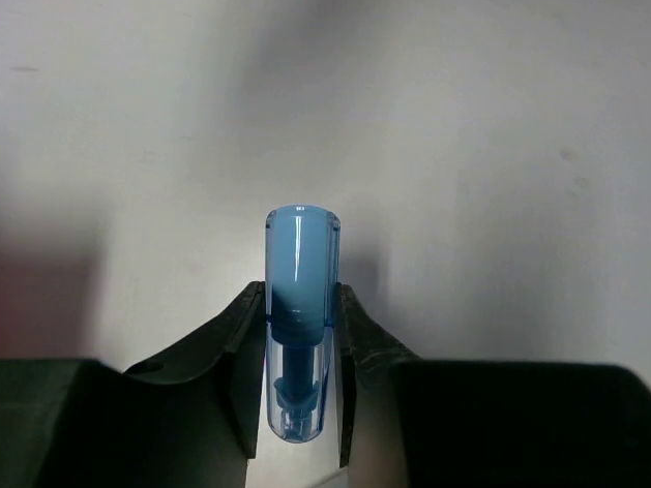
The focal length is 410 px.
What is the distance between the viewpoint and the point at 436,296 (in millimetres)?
201

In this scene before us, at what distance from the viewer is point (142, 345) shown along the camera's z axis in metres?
0.219

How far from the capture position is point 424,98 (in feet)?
0.717

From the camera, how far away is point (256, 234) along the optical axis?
22.0cm

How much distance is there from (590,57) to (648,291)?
0.120 meters

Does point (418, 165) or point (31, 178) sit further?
point (31, 178)

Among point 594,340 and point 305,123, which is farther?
point 305,123

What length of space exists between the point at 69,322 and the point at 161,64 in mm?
163

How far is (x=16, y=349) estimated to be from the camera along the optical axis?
0.229 m

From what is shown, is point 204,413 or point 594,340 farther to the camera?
point 594,340

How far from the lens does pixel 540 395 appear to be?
0.107ft

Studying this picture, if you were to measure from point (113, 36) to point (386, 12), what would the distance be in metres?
0.171

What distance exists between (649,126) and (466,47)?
98mm

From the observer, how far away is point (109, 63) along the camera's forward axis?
0.826ft

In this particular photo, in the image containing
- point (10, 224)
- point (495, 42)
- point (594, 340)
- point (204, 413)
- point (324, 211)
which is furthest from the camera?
point (10, 224)

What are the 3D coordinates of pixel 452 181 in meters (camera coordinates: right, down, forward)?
(0.065, -0.032, 0.209)

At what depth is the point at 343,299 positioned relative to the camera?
124 mm

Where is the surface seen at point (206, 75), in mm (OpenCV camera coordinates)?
(-71, -100, 240)

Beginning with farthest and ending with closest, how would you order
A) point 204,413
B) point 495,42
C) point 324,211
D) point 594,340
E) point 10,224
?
1. point 10,224
2. point 495,42
3. point 594,340
4. point 324,211
5. point 204,413

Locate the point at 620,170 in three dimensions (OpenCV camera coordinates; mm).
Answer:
(143, -36, 199)

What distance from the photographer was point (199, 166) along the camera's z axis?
0.231 metres

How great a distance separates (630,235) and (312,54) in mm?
189
